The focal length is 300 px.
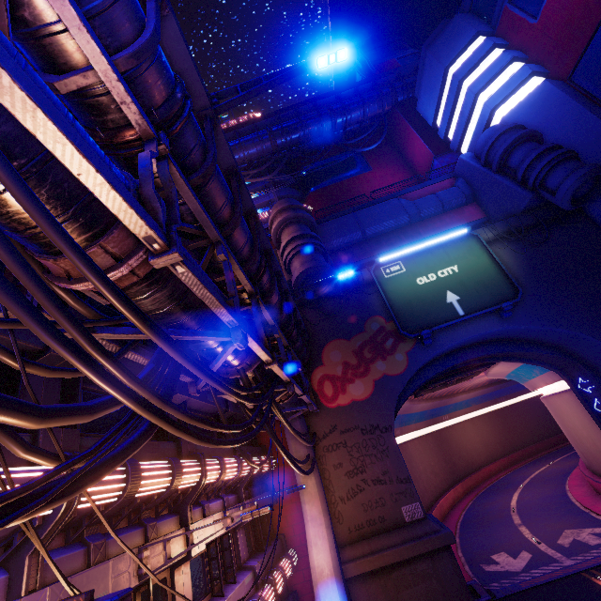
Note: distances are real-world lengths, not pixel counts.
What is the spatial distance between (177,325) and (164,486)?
535 centimetres

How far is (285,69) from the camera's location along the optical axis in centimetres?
674

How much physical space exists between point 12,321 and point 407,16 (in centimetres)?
7586

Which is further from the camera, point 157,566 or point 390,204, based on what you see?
point 390,204

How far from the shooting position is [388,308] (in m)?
19.0

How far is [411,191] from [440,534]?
2410 centimetres

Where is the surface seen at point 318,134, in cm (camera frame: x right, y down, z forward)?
(237, -2141, 3881)

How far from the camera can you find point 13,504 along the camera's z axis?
202 centimetres

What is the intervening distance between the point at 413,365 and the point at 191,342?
49.6ft

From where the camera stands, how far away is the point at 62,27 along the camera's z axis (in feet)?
11.8

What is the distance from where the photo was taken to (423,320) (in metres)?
18.3

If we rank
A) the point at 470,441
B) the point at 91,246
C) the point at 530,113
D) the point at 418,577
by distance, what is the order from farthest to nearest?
the point at 470,441
the point at 530,113
the point at 418,577
the point at 91,246

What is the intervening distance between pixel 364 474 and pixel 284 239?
14.7m

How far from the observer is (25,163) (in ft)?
8.50

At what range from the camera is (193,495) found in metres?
9.38

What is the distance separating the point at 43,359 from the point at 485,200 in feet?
91.5

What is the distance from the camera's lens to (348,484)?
1576 cm

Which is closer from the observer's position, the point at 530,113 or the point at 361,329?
the point at 361,329

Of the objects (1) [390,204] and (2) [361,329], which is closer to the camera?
(2) [361,329]

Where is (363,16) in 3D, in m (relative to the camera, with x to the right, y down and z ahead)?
(11.13, -49.89, 52.78)

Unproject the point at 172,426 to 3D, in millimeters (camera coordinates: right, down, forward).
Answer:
(-1465, 1443, 3434)

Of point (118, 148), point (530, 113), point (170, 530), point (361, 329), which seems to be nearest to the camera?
point (118, 148)

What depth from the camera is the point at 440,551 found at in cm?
1364
